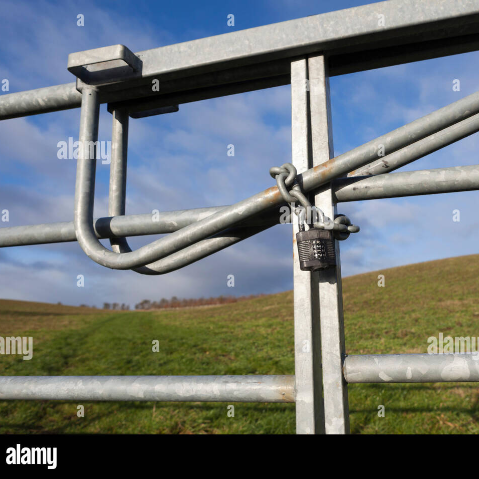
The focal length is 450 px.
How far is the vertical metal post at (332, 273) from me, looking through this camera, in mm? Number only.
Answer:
581
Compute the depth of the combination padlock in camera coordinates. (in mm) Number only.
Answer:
549
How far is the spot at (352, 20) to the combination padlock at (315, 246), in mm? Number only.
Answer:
308
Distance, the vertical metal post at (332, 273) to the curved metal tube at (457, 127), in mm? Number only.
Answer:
271
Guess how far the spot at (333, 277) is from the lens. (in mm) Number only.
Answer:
578
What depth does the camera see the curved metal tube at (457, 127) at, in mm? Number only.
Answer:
629
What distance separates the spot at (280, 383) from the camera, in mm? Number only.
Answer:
561
